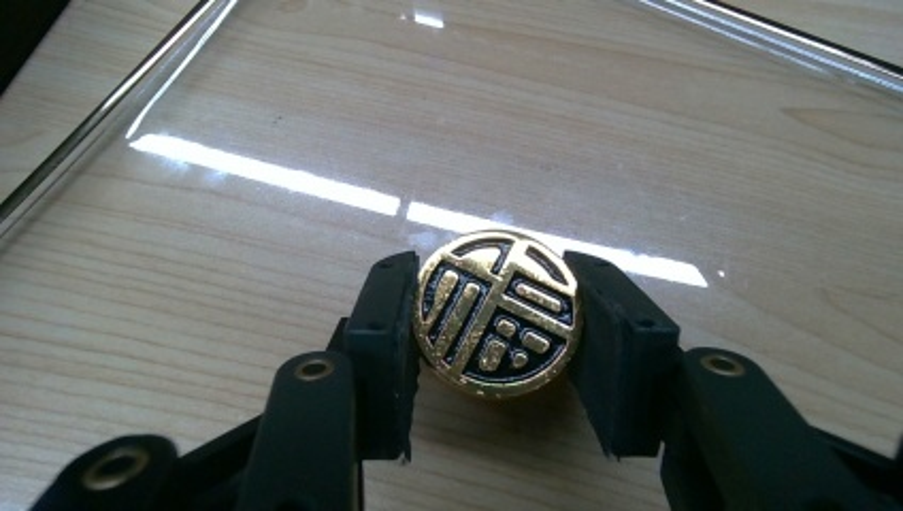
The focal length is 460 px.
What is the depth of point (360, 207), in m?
0.127
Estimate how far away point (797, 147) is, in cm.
13.3
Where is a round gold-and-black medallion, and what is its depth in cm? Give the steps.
Location: (497, 314)
Opposite edges: (499, 231), (499, 397)
Size in pixels = 397 - 231 = 166 px
Actual size: about 3.0 cm
Distance from the camera = focal length * actual size / size in pixels = 460 * 3.0 / 166 = 8.3 cm
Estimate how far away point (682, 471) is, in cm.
6.7
